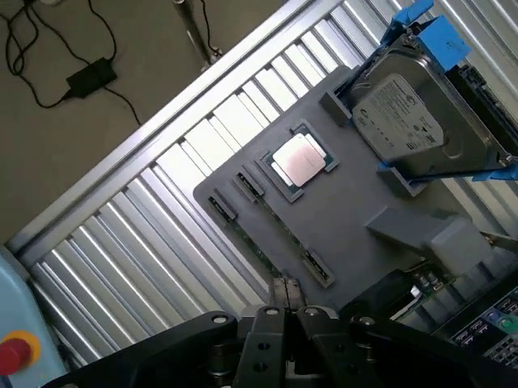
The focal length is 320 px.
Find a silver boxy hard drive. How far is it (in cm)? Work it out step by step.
Pixel: (404, 121)
Edges: (370, 63), (457, 172)
Apparent size = √((457 − 370)² + (172 − 63)²) = 139 px
True size ≈ 10.0 cm
Depth = focal length × true size / apparent size = 320 × 10.0 / 139 = 23.0 cm
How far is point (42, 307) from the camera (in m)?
0.340
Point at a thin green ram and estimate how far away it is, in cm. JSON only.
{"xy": [256, 249], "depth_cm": 32.9}
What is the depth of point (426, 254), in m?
0.211
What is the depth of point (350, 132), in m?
0.324
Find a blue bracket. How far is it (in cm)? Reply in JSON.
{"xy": [440, 37], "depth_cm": 17.0}
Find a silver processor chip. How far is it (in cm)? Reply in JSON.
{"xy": [299, 159], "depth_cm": 31.2}
